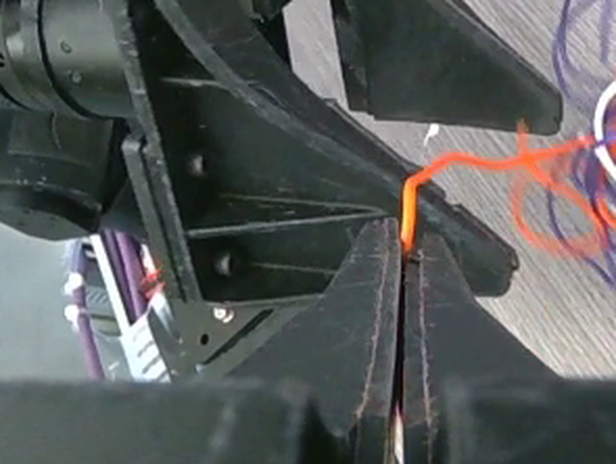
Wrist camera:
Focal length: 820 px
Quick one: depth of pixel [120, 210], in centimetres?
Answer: 42.3 cm
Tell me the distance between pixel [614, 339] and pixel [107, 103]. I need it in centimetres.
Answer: 21.0 cm
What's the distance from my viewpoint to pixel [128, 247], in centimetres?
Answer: 51.7 cm
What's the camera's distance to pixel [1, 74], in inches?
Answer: 9.5 in
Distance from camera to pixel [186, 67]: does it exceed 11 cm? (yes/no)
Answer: yes
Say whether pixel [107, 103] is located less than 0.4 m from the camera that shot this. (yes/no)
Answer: yes
